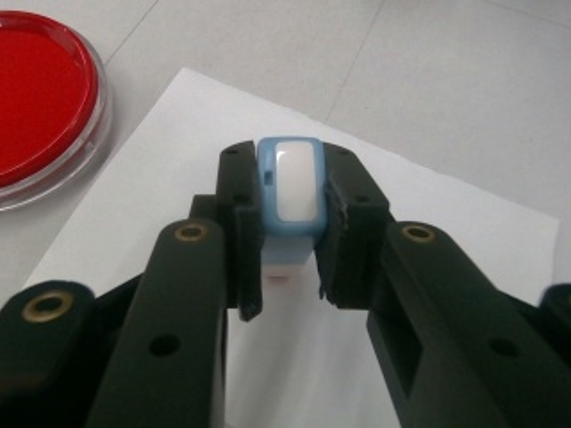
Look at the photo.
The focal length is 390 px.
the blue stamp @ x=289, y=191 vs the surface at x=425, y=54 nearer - The blue stamp @ x=289, y=191
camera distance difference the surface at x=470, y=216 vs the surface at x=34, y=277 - 2.3 cm
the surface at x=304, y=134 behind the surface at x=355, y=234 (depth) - 6.4 cm
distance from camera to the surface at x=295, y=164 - 9.7 cm
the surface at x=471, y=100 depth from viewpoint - 16.1 cm
